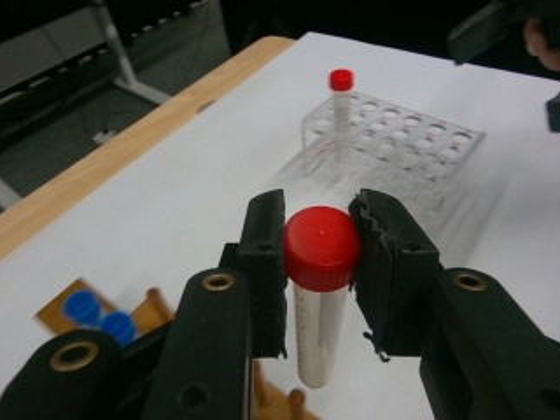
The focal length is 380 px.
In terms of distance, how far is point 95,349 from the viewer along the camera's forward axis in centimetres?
5.9

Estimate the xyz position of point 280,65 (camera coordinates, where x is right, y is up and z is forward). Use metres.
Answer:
(0.001, 0.232, 0.610)

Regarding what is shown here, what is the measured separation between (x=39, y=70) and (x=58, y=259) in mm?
1536

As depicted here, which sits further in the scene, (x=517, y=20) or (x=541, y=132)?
(x=541, y=132)

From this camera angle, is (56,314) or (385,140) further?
(385,140)

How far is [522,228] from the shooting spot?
0.350m

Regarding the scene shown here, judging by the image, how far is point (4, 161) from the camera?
1578 millimetres

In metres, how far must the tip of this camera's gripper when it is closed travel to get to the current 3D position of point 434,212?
0.259

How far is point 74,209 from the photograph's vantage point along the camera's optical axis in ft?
1.416

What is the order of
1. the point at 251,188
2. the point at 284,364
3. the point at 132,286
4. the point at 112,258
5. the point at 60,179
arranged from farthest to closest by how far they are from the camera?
the point at 60,179, the point at 251,188, the point at 112,258, the point at 132,286, the point at 284,364

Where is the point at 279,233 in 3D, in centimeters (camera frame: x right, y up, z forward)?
(0.0, -0.5, 8.3)

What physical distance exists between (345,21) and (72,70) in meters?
1.593

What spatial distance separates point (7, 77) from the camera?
1487 mm

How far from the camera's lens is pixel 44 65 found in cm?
157.0

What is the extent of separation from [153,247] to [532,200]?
380 millimetres

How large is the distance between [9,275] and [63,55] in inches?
61.76

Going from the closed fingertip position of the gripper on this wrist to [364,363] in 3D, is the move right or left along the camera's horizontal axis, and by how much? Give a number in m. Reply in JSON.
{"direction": "right", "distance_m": 0.053}

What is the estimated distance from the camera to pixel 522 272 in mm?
320

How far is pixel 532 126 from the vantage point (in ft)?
1.458

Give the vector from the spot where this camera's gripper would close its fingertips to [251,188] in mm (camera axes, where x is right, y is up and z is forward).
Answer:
(-43, 32, 312)

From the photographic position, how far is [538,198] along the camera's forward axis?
37.2 cm

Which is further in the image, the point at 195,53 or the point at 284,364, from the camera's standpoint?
the point at 195,53

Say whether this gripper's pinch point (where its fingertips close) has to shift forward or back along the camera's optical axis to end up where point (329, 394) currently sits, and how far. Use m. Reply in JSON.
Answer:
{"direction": "forward", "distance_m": 0.158}

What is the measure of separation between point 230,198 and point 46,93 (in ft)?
6.420

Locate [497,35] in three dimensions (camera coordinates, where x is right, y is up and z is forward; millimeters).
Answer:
(154, 123, 264)

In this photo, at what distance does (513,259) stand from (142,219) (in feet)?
1.191

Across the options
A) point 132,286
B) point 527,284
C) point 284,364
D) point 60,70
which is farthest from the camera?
point 60,70
